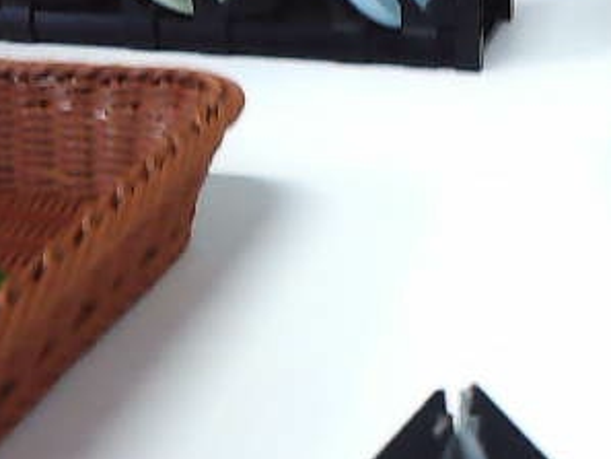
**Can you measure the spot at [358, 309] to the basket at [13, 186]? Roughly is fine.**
18 centimetres

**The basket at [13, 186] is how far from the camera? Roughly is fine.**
44 centimetres

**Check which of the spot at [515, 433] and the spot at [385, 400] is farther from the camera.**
the spot at [385, 400]

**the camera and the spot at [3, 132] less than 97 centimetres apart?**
yep

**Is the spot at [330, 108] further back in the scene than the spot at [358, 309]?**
yep

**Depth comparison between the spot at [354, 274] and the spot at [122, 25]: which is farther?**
the spot at [122, 25]

